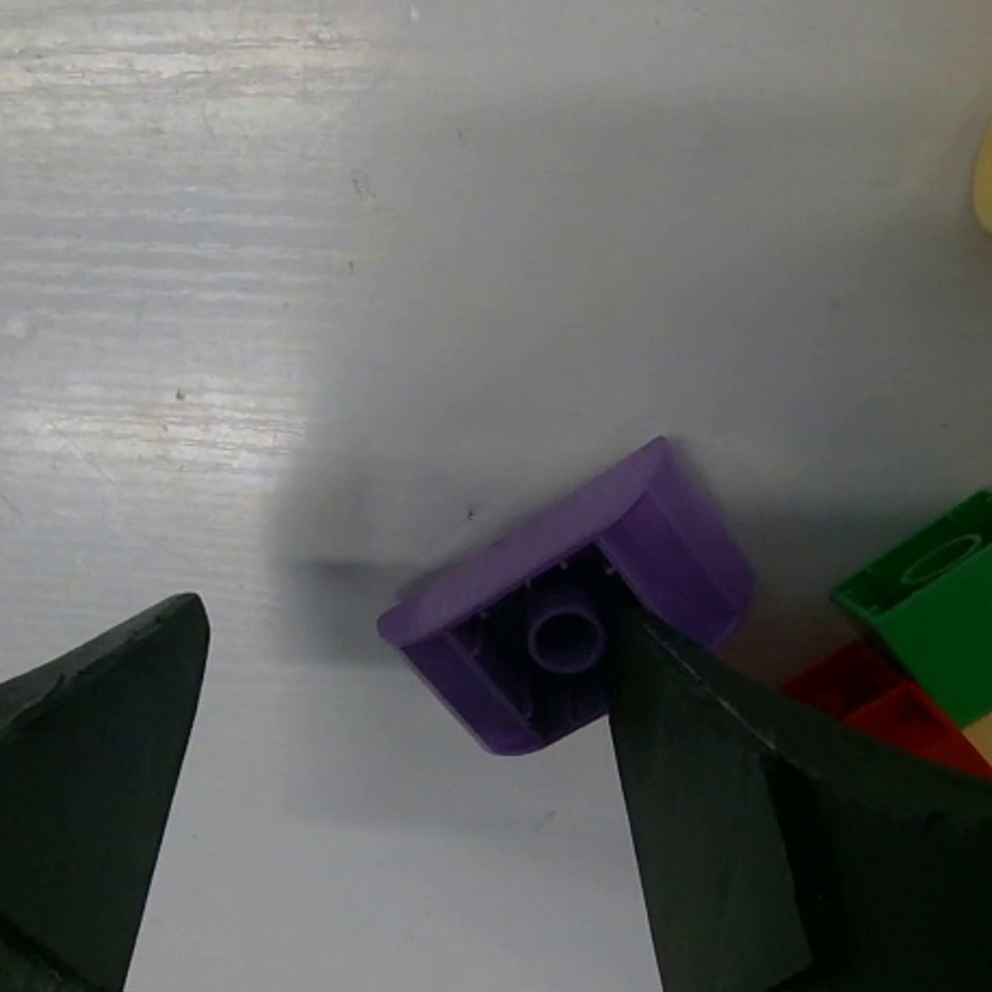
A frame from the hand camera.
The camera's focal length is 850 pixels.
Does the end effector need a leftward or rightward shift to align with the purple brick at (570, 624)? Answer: Right
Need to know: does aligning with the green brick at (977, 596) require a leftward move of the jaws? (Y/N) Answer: N
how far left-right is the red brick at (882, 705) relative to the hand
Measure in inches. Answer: 2.9 inches to the right
